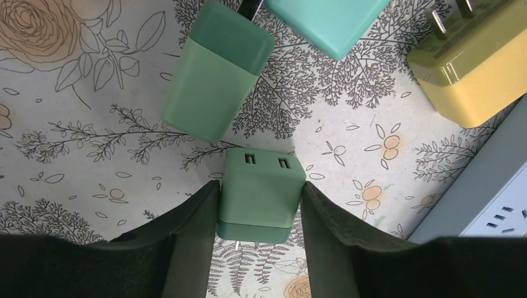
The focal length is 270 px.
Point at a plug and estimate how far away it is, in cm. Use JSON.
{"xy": [264, 174], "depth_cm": 12.8}
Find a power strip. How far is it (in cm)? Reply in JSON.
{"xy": [480, 209], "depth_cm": 15.3}
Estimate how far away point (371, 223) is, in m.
0.185
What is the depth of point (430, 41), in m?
0.123
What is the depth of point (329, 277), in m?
0.080
